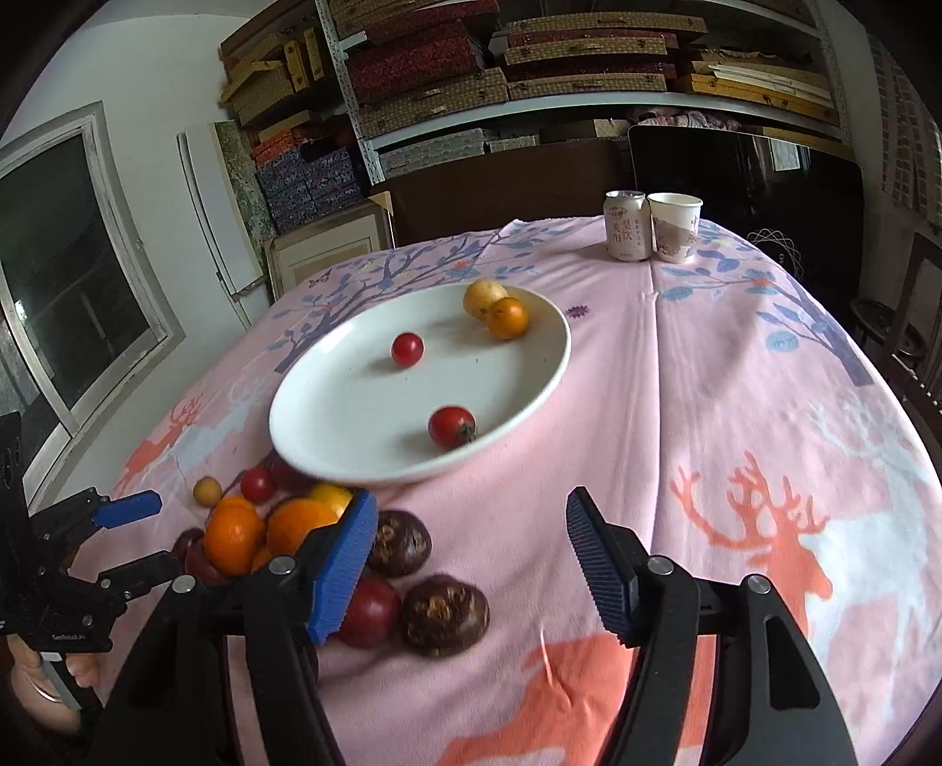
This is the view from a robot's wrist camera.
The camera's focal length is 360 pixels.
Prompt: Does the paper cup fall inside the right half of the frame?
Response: Yes

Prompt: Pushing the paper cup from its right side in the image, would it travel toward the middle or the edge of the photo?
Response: The middle

